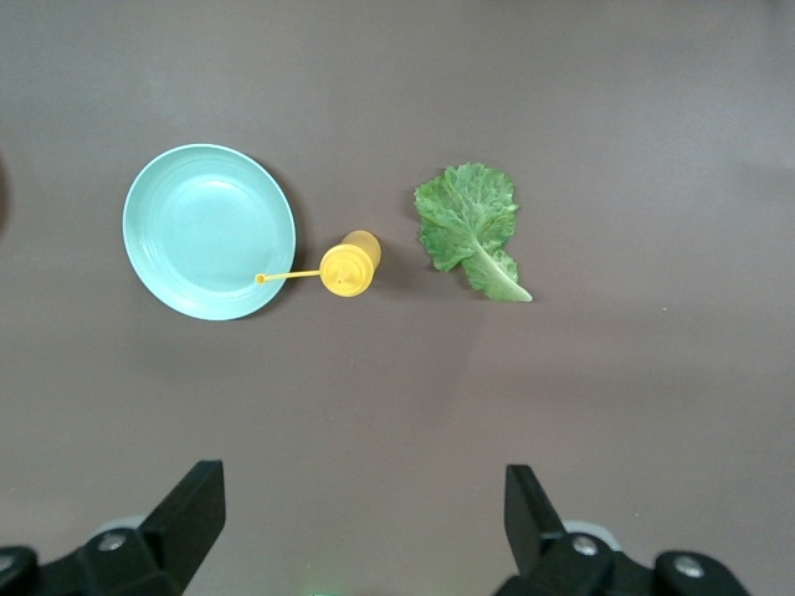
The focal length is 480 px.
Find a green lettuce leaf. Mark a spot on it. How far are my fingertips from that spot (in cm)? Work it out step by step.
Where the fingertips would meet: at (369, 475), depth ≈ 16.4 cm
Green lettuce leaf: at (467, 207), depth ≈ 53.4 cm
Forward = object depth − fingertip depth = 53.4 − 16.4 = 37.0 cm
Right of the fingertips ≈ 8.5 cm
Down from the fingertips ≈ -16.2 cm
Distance = √(forward² + right² + down²) = √(37.0² + 8.5² + (-16.2)²) = 41.3 cm
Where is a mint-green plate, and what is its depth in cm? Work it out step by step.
Position in the image: (208, 222)
Edge pixels: (209, 144), (209, 319)
Apparent size = 319 − 144 = 175 px
Real size ≈ 19.8 cm
Depth = focal length × real size ÷ apparent size = 480 × 19.8 ÷ 175 = 54.3 cm
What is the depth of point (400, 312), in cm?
58.1
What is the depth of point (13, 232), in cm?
57.4
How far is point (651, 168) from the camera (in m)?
0.53
